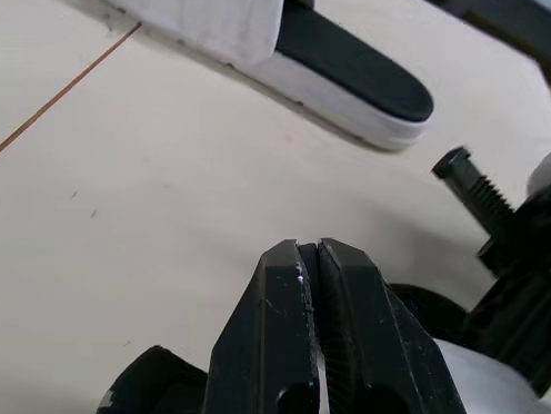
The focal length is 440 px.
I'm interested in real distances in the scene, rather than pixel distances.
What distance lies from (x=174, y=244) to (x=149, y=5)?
0.502ft

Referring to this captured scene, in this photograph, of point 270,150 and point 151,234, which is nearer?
point 151,234

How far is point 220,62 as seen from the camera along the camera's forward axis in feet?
0.883

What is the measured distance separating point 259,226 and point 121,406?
0.118 m

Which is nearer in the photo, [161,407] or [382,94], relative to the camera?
[161,407]

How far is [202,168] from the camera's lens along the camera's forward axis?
0.676ft

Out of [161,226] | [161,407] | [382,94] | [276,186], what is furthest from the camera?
[382,94]

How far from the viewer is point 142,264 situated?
16.1 centimetres

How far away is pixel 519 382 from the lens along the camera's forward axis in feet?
0.411

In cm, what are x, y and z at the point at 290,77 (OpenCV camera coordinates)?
(0.9, -7.8, 26.5)

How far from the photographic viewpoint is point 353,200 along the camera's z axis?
24.0 cm

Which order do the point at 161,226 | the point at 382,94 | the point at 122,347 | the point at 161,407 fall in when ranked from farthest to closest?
the point at 382,94, the point at 161,226, the point at 122,347, the point at 161,407

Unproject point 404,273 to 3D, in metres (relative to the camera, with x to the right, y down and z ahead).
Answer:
(0.065, 0.033, 0.220)

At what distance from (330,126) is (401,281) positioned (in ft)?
0.364

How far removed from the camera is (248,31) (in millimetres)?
251

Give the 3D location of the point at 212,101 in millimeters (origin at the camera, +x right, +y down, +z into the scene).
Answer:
(-35, -58, 242)

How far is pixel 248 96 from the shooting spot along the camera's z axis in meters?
0.260

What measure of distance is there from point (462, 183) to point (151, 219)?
0.120 meters

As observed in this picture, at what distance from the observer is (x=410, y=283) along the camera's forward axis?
217 mm

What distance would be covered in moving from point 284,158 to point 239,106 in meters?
0.042

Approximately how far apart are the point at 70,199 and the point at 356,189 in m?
0.148

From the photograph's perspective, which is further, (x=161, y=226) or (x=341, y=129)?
(x=341, y=129)

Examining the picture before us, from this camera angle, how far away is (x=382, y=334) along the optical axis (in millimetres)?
65
